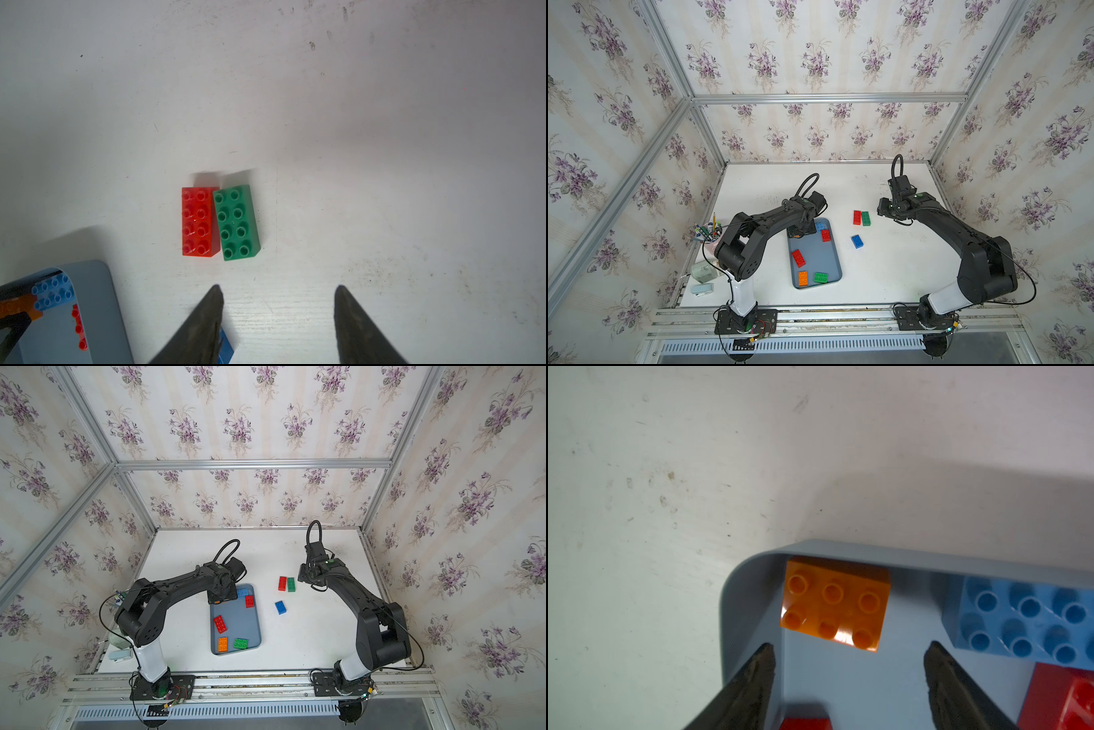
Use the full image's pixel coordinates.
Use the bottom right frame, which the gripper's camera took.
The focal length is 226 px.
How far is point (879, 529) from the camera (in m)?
0.113
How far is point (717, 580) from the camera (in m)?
0.132
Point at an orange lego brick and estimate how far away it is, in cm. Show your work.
Pixel: (835, 606)
Edges: (784, 591), (885, 611)
Apparent size = sqrt((885 - 784)^2 + (611 - 591)^2) = 103 px
Real size ≈ 4.6 cm
Distance from the camera = focal length * real size / apparent size = 226 * 4.6 / 103 = 10.1 cm
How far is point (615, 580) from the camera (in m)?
0.142
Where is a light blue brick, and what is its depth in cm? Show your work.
Pixel: (1042, 621)
Edges: (1033, 660), (1045, 584)
Apparent size = sqrt((1045 - 1033)^2 + (660 - 584)^2) = 77 px
Real size ≈ 3.1 cm
Distance from the camera = focal length * real size / apparent size = 226 * 3.1 / 77 = 9.1 cm
